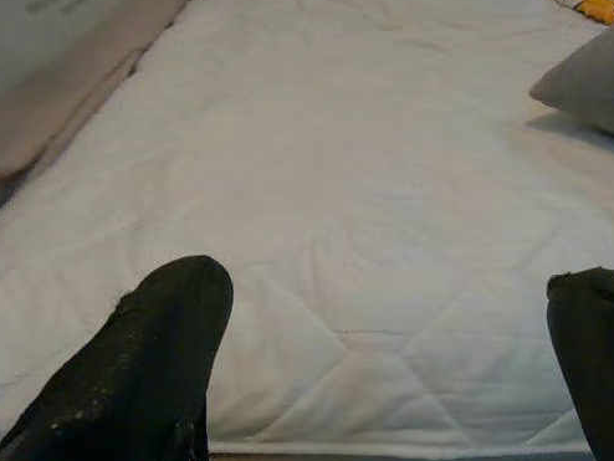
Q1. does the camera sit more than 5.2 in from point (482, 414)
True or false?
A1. true

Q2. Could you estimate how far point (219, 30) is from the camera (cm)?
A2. about 92.8 cm

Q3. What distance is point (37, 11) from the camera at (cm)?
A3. about 66.8 cm

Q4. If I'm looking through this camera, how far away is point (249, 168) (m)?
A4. about 0.524 m

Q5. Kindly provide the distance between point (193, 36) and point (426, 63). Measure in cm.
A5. about 42.6 cm

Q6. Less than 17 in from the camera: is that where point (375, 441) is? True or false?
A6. true

